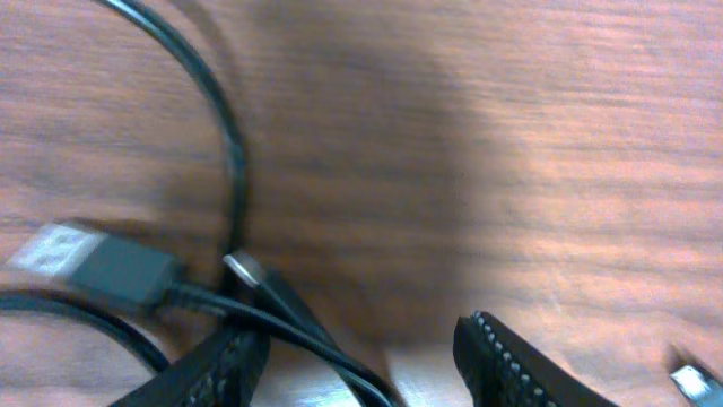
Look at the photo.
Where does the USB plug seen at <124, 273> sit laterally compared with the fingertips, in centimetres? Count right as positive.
-5.9

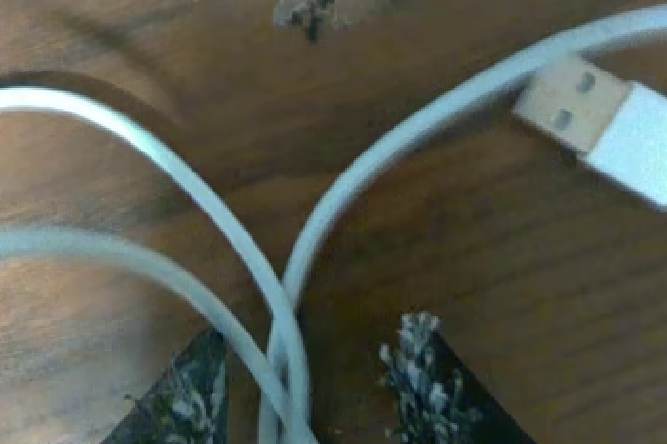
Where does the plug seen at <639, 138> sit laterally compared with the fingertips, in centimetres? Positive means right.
4.9

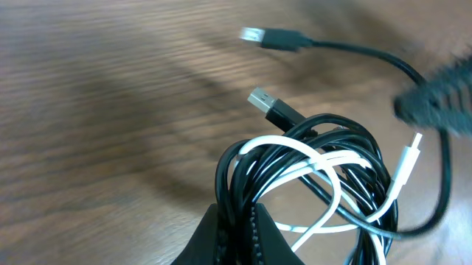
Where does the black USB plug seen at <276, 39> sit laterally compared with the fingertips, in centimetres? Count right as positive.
4.7

